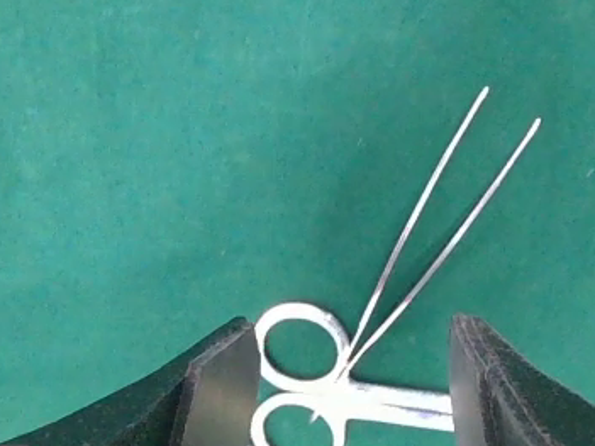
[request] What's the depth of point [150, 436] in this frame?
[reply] 3.4 inches
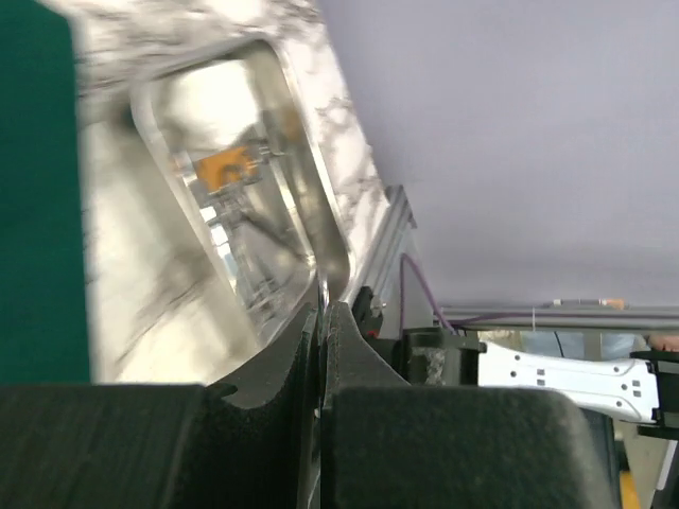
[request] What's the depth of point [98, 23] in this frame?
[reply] 9.5 inches
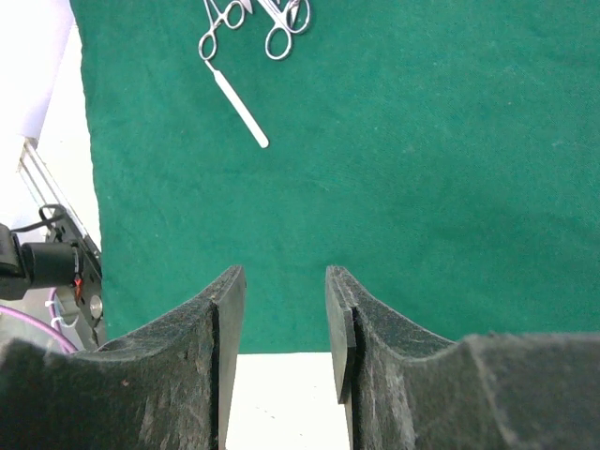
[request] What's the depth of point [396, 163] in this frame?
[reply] 10.0 inches
